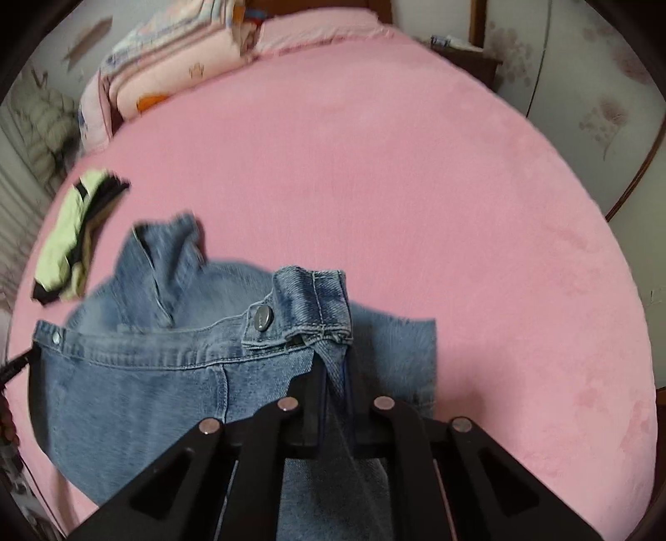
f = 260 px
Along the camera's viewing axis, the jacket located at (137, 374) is 7 in out.
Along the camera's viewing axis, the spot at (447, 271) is 8 in out.
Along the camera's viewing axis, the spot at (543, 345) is 6 in out.
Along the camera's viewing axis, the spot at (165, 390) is 7 in out.
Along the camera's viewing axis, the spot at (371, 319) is 7 in out.
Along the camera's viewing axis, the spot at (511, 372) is 6 in out.
